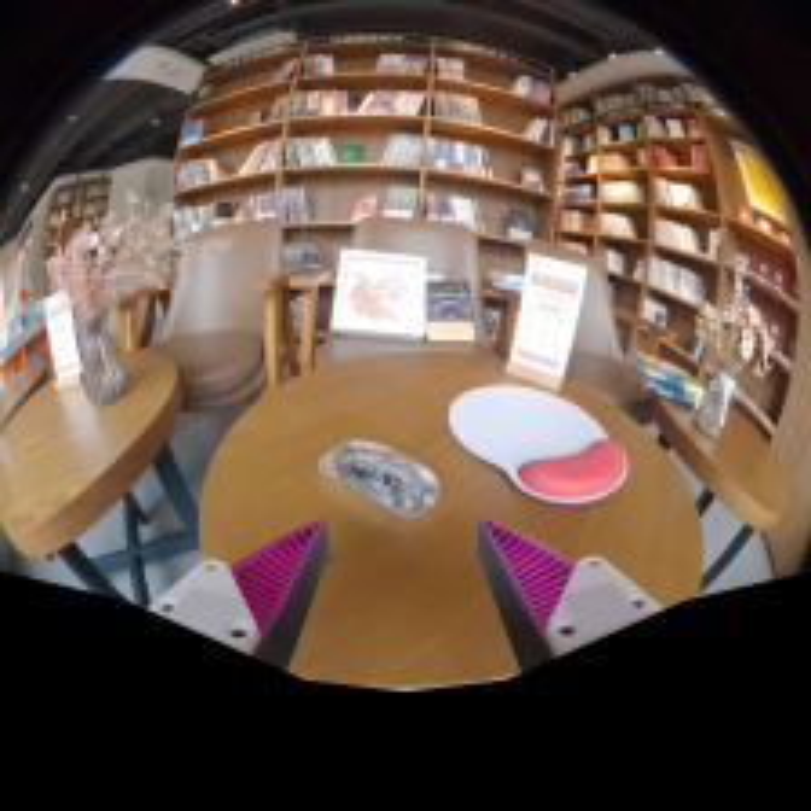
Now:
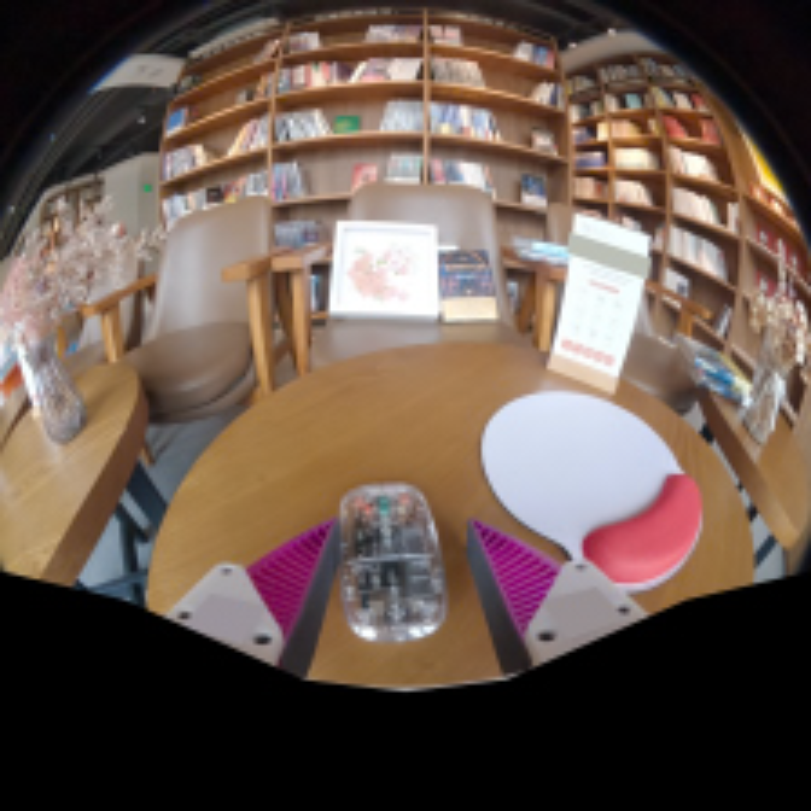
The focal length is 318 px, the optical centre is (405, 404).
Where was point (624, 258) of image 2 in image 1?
[565, 285]
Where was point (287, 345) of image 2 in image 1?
[288, 357]
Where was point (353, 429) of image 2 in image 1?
[359, 399]
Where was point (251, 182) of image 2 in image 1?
[259, 203]
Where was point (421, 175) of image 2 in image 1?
[416, 208]
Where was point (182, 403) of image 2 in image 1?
[203, 392]
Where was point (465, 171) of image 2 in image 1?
[456, 206]
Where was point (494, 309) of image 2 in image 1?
[472, 332]
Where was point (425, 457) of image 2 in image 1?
[410, 417]
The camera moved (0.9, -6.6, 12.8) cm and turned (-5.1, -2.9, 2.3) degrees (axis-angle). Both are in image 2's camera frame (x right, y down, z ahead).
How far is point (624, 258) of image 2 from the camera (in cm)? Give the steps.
Match in image 1: (565, 285)
Lens distortion: too large to triangulate
Depth by eye ≈ 28.6 cm
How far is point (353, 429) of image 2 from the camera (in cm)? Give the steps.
Match in image 1: (359, 399)
Lens distortion: small
Corrected for the turn = (359, 399) rotated by (5.1, 2.9, -2.3) degrees = (374, 372)
Shift in y = 372 - 429 = -57 px
Pixels from centre = 372 - 404 = -32 px
Depth = (focal length * move down - pixels from centre * move ahead) / shift = (318 * (-6.6) - (-32) * 12.8) / (-57) = (-2098.8 - (-409.6)) / (-57) = -1689.2 / (-57) = 29.6 cm
